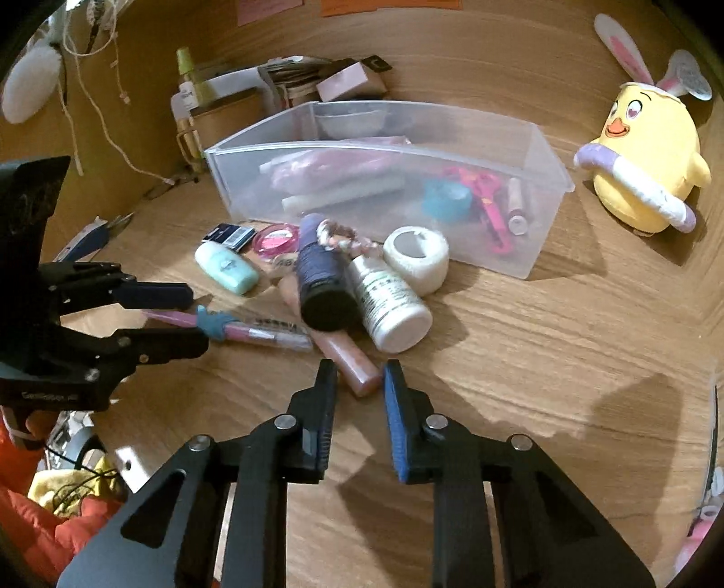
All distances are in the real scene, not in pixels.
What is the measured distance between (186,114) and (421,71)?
348mm

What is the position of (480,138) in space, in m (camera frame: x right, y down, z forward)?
(0.124, -0.163, 0.226)

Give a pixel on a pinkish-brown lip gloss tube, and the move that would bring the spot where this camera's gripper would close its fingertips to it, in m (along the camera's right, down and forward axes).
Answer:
[349, 356], offset (-0.004, -0.011, -0.004)

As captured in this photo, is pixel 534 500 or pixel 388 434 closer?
pixel 534 500

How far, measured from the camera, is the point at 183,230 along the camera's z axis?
254 millimetres

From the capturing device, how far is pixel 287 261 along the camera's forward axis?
0.582ft

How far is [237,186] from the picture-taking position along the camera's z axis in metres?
0.204

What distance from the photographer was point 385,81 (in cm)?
31.7

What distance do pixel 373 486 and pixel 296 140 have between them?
1.063 ft

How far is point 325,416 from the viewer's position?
83mm

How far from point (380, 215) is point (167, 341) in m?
0.148

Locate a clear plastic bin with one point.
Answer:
[385,150]

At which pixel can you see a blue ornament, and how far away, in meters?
[214,323], 0.148 meters

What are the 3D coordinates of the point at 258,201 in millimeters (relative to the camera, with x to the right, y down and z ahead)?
(-81, -82, 212)

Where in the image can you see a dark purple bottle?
[318, 279]

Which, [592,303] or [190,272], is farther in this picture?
[190,272]

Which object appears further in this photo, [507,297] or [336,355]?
[507,297]

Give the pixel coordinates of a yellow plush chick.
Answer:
(648, 153)

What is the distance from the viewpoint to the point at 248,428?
118 millimetres

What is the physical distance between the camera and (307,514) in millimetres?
90

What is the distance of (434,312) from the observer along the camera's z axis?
0.153 metres

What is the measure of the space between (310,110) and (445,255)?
0.849 ft
